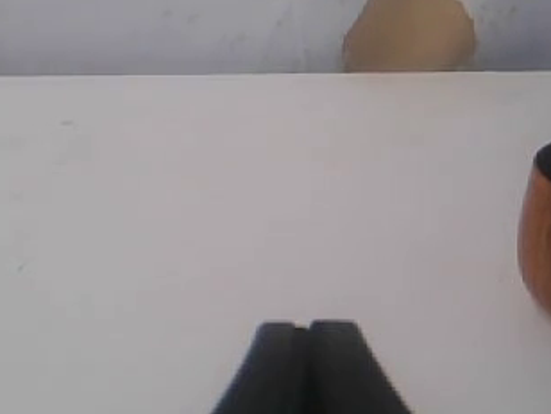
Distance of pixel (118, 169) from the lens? It's 581 millimeters away.
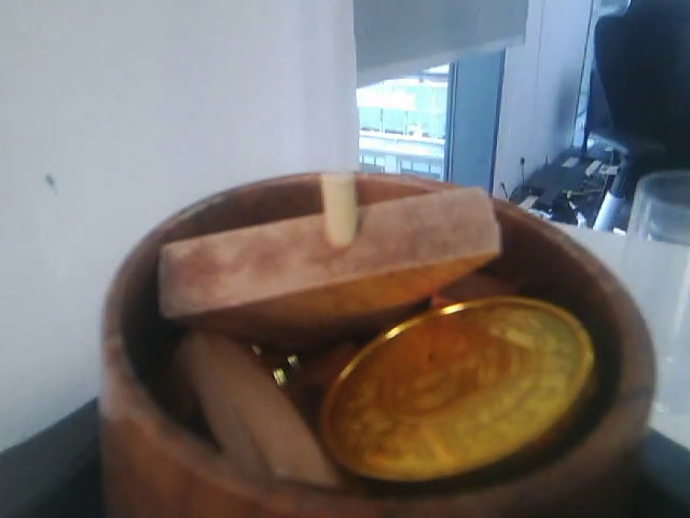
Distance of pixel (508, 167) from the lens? It's 2414 millimeters away.
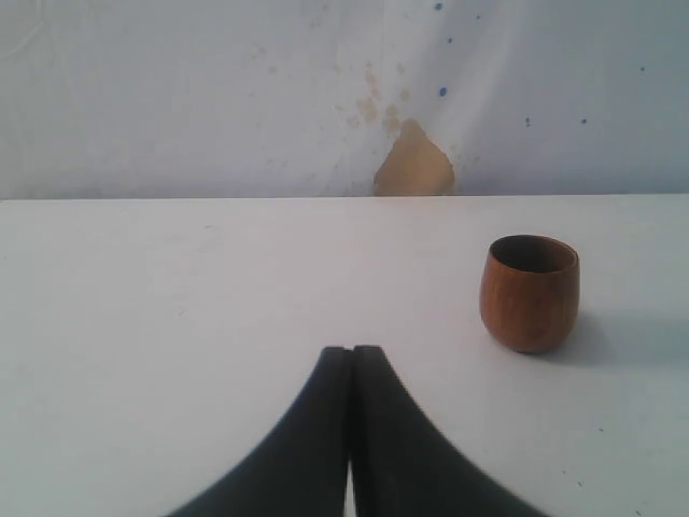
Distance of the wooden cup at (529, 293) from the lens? It's 382 millimeters away.
